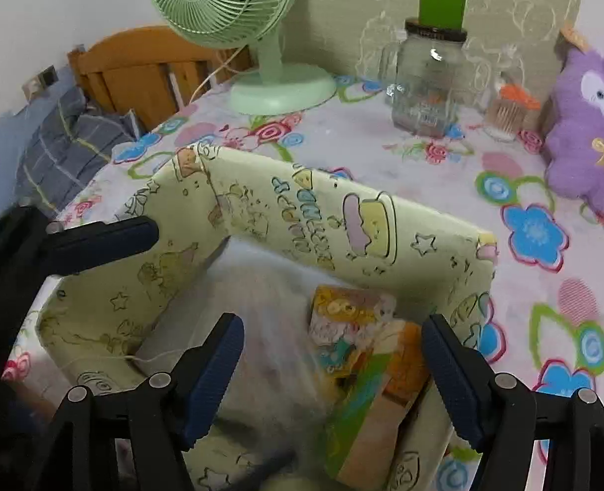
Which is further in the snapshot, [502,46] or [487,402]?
[502,46]

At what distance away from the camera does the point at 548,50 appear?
0.824 feet

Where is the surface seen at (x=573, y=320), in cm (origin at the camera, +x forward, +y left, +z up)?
(17.7, -22.8, -6.7)

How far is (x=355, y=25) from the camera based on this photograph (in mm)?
392

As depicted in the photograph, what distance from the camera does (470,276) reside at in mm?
122

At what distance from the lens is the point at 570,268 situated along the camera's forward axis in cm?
20.6

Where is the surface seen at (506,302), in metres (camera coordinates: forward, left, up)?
(0.201, -0.161, -0.046)

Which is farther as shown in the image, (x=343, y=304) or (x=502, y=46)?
(x=502, y=46)

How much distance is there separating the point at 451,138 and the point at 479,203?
0.385 ft

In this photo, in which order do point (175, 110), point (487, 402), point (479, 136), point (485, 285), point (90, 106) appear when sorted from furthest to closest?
point (90, 106)
point (175, 110)
point (479, 136)
point (485, 285)
point (487, 402)

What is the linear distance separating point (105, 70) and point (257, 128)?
853mm

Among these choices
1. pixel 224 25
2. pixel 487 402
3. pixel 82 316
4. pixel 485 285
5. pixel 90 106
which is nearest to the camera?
pixel 487 402

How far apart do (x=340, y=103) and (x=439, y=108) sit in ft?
0.498

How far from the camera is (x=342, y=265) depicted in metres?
0.192

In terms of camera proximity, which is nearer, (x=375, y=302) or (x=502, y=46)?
(x=375, y=302)

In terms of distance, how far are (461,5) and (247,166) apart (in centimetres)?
28.1

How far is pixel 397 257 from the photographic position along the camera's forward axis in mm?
163

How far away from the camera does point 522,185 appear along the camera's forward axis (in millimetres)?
277

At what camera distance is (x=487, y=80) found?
34.5 centimetres

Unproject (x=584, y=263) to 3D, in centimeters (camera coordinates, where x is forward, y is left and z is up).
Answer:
(20.7, -27.9, -2.0)

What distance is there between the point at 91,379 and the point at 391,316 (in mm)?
165

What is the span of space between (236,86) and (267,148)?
179 millimetres

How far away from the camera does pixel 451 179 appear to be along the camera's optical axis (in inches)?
11.39
